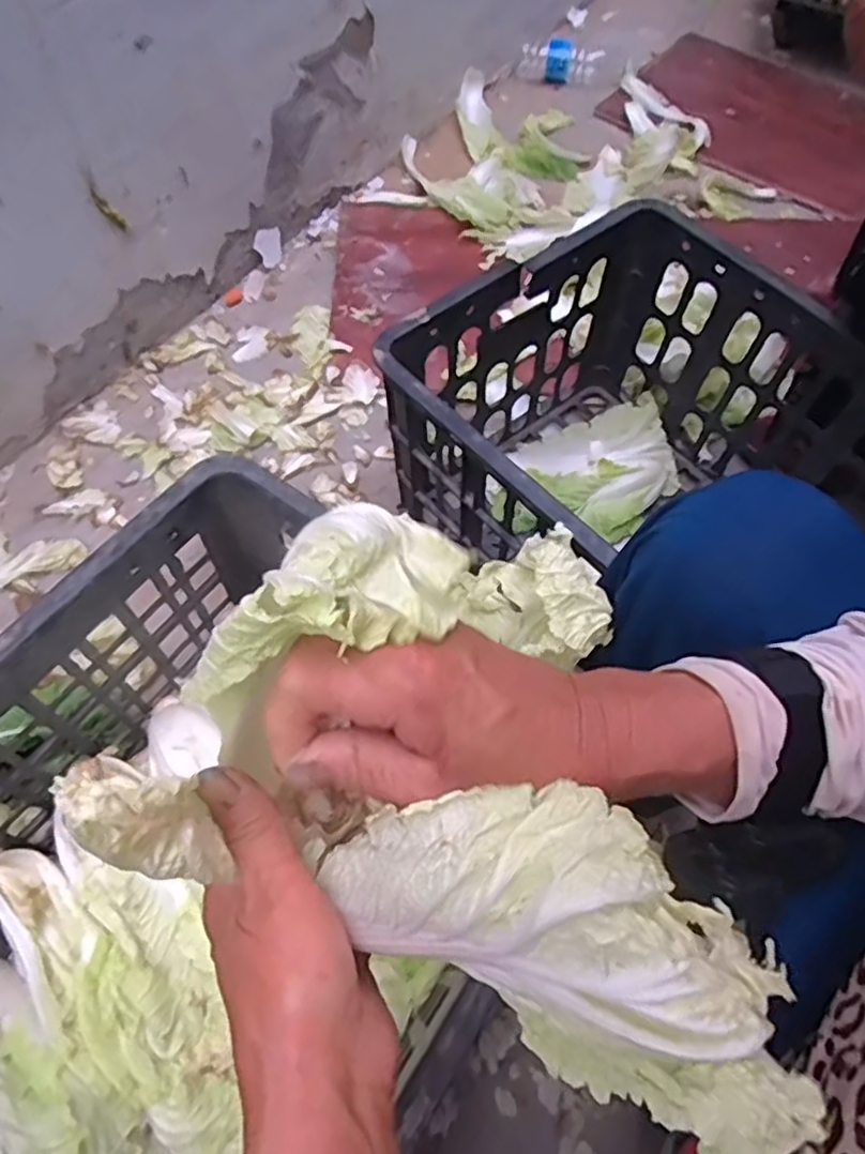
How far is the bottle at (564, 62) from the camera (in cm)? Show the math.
Opposite edges: (520, 56), (626, 67)
True size: about 20.4 cm
Apparent size = sqrt((626 - 520)^2 + (67 - 56)^2) = 107 px
Focal length: about 700 px
Distance from the camera = focal length * true size / apparent size = 700 * 20.4 / 107 = 133.5 cm
